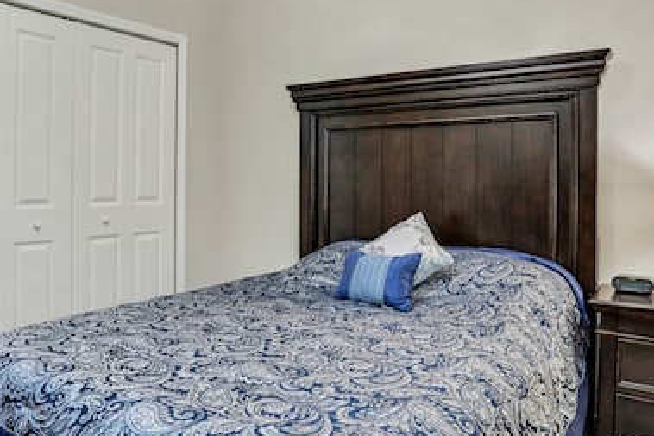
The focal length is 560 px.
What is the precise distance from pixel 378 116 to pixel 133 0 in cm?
170

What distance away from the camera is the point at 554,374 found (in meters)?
1.95

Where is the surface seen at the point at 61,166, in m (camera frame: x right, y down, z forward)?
(-1.48, -0.29, 3.03)

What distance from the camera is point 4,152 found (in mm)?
2764

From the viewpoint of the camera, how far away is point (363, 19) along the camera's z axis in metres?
3.39

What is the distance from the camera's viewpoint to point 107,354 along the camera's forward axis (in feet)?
5.16

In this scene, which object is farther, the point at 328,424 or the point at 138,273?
the point at 138,273

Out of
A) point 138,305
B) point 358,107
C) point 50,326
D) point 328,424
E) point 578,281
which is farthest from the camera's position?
point 358,107

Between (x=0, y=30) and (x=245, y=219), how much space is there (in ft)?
6.29

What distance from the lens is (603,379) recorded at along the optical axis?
2401 mm

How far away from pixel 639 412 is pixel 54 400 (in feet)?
6.98

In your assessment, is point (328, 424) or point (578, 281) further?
point (578, 281)

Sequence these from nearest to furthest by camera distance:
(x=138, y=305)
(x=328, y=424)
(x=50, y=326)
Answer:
(x=328, y=424) → (x=50, y=326) → (x=138, y=305)

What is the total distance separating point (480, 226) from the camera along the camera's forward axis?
2.97 metres

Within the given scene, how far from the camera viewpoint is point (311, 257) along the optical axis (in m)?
2.99

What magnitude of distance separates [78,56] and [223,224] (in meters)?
1.55

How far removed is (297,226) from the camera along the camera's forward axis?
3.69 metres

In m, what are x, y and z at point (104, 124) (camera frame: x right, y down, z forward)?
(-1.34, -0.56, 3.26)

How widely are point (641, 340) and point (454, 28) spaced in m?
1.78

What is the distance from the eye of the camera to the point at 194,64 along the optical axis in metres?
3.82

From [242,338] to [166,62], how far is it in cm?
246

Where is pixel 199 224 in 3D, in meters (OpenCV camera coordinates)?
(-0.91, 0.04, 3.93)

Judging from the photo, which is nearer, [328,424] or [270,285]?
[328,424]
